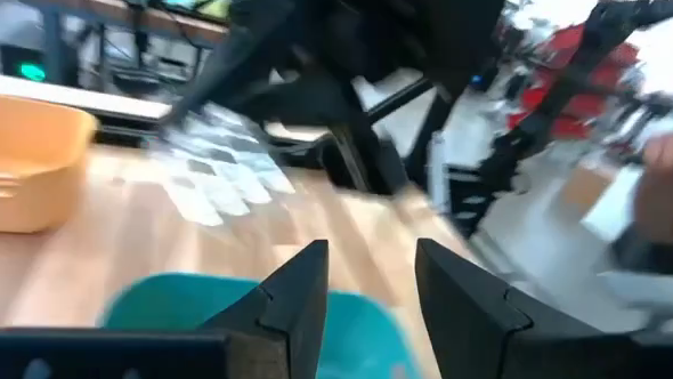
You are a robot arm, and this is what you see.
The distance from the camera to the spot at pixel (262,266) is 42 centimeters.
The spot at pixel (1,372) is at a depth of 3 centimeters.
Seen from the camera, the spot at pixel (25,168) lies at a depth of 43 centimeters.
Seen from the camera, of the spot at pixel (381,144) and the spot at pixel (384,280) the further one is the spot at pixel (384,280).
